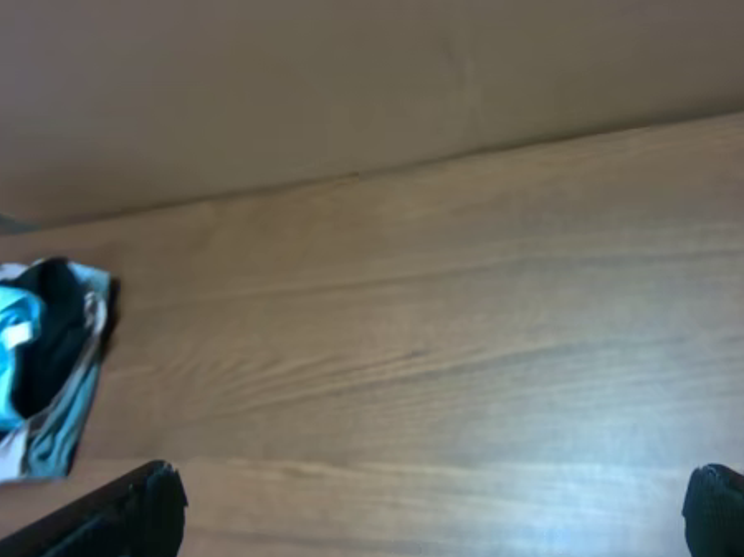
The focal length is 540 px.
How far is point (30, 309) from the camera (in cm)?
65.2
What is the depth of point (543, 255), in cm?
59.3
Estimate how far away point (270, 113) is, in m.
0.609
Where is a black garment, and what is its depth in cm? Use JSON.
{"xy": [50, 354], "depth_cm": 66.1}
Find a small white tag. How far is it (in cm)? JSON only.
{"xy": [17, 336], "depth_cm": 63.2}
